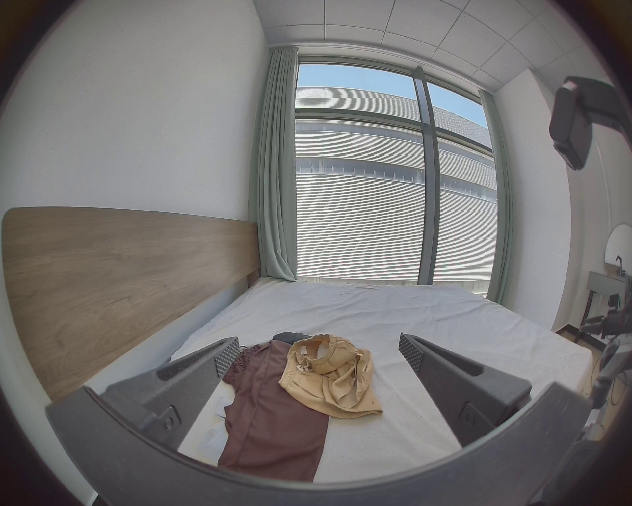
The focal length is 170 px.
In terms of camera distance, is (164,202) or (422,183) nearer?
(164,202)

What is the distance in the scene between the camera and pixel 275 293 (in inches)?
44.23

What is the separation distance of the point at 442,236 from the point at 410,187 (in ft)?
1.88

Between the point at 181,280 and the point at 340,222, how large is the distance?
1257 millimetres

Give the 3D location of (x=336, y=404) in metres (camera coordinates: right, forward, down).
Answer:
(0.051, 0.330, 0.370)

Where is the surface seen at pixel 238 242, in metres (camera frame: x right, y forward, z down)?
(-0.510, 1.068, -0.071)

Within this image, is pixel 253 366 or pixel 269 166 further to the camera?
pixel 269 166

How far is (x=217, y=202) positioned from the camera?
883 mm

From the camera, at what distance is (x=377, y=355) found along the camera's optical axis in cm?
55.9

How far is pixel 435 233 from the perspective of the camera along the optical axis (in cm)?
141.2

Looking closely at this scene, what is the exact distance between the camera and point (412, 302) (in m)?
1.05

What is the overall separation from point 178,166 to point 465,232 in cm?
232.4

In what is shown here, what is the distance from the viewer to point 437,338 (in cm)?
62.6

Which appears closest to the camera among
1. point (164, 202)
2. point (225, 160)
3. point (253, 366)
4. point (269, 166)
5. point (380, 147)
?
point (253, 366)

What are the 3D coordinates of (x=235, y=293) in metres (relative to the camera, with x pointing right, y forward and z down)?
(-0.531, 1.045, 0.266)

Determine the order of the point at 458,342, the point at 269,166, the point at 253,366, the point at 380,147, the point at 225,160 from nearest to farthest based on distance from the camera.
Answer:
the point at 253,366 < the point at 458,342 < the point at 225,160 < the point at 269,166 < the point at 380,147

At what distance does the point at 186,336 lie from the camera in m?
0.57

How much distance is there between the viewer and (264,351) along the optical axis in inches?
19.10

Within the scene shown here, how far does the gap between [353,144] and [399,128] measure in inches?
23.07

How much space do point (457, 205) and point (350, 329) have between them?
5.512 feet

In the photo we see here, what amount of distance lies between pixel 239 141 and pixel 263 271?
107.5 cm

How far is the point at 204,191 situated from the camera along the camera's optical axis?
0.76 m

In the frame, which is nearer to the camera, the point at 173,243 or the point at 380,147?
the point at 173,243
